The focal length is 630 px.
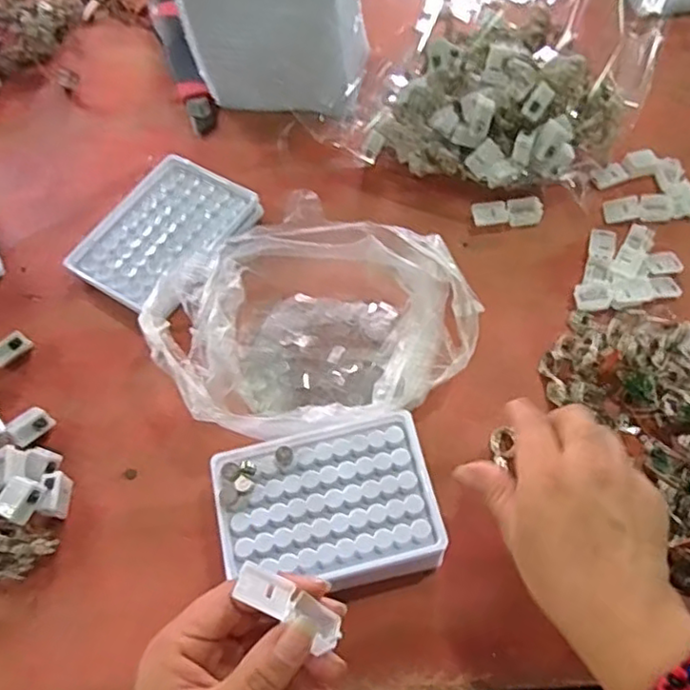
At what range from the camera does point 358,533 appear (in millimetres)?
370

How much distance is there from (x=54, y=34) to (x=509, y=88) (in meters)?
0.445

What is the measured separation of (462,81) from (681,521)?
0.368m

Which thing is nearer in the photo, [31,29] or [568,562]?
[568,562]

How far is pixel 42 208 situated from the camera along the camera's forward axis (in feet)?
1.889

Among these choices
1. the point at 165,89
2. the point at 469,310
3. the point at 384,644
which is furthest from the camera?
the point at 165,89

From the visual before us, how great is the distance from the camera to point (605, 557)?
28.1 cm

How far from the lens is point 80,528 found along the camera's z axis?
418 mm

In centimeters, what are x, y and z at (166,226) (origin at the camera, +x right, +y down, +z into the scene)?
(-13.8, -9.0, 52.9)

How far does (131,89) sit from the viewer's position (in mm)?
640

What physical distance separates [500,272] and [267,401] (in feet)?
0.678

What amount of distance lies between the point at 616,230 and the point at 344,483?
0.306 metres

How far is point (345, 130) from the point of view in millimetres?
569

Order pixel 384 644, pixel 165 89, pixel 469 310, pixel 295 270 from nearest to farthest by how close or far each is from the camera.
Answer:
1. pixel 384 644
2. pixel 469 310
3. pixel 295 270
4. pixel 165 89

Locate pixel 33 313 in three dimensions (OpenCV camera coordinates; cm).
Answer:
(-23.5, -2.0, 51.5)

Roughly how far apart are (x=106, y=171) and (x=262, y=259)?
0.202 m

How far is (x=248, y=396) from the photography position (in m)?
0.449

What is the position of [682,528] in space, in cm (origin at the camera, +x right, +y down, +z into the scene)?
(20.4, 11.0, 35.1)

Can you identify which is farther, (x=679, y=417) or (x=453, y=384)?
(x=453, y=384)

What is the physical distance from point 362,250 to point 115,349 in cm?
19.8

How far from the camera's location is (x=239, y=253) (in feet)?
1.502

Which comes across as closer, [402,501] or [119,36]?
[402,501]

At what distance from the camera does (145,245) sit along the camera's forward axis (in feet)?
1.711
